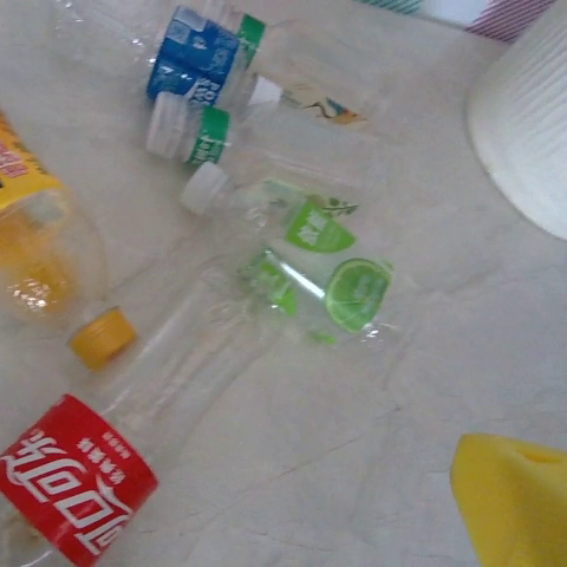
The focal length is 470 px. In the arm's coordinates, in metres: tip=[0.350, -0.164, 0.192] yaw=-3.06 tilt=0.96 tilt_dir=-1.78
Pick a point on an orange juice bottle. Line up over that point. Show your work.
Orange juice bottle: at (13, 221)
Spot straight below the gripper: (113, 484)
Offset right in the picture ≈ -0.056 m
Offset up in the picture ≈ 0.110 m
Picture right, in the arm's axes = (cos(yaw), sin(yaw)) = (cos(-3.06), sin(-3.06)) = (-0.997, -0.082)
Picture up, in the arm's axes = (-sin(yaw), cos(yaw)) = (0.082, -0.997)
Move = offset right × picture right + offset up × picture up = -0.056 × (-0.997, -0.082) + 0.110 × (0.082, -0.997) = (0.065, -0.105) m
New position = tip + move = (0.350, -0.164) + (0.065, -0.105) = (0.415, -0.269) m
Length of the move = √(0.065² + (-0.105)²) = 0.123 m
Already lined up (within 0.02 m)? 0.123 ≥ 0.02, so no
